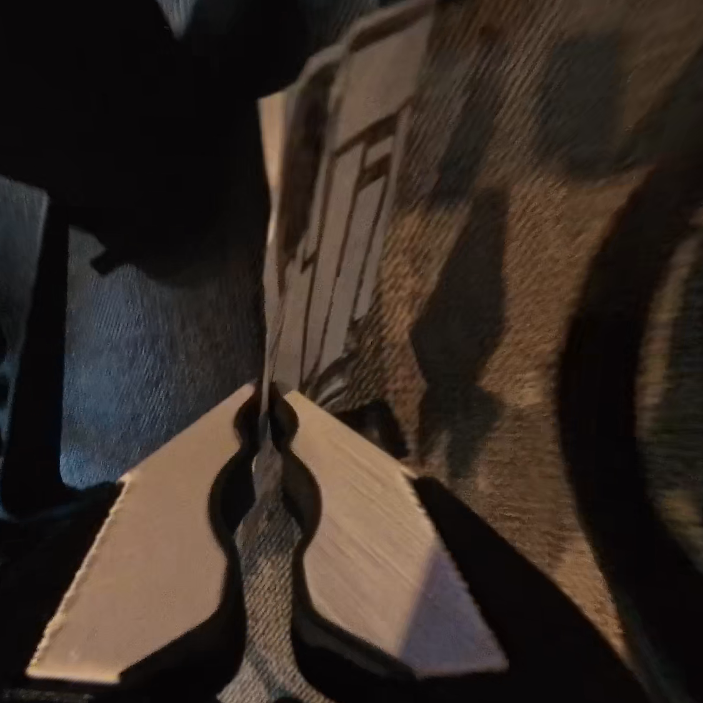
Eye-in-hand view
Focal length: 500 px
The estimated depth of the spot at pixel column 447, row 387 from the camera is 48.0 centimeters.
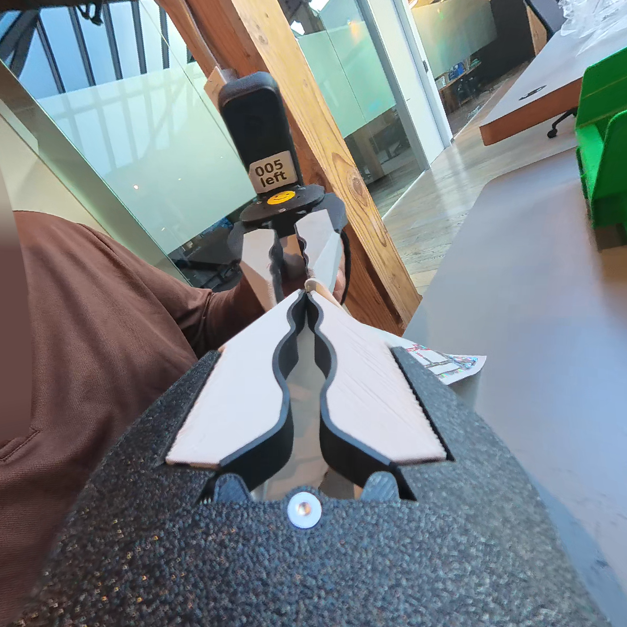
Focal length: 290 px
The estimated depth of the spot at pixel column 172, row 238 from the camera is 202.9 centimeters.
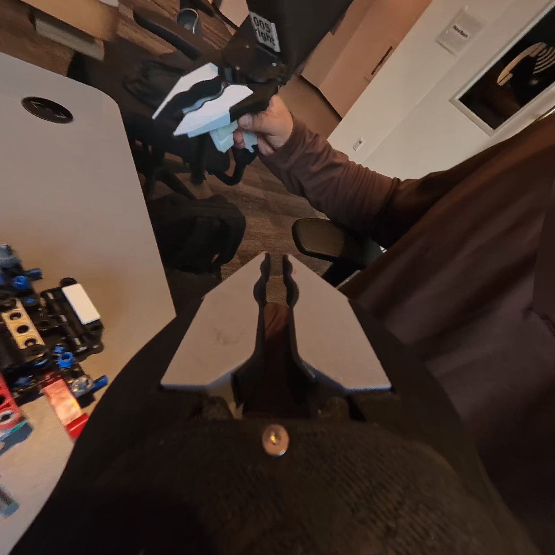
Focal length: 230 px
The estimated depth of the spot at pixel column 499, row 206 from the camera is 18.8 centimeters.
